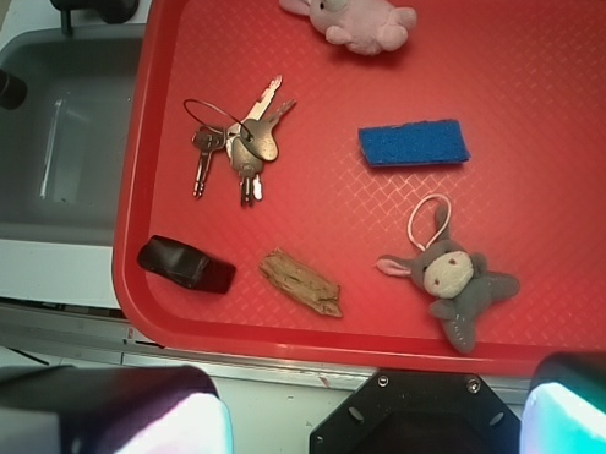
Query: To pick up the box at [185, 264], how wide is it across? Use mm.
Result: Something like 24 mm.
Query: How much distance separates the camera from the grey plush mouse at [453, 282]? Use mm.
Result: 241 mm or so.
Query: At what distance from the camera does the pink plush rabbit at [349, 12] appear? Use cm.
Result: The camera is 26.9 cm from the pink plush rabbit at [349, 12].
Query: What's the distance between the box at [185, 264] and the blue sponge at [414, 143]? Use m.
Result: It's about 0.165 m.
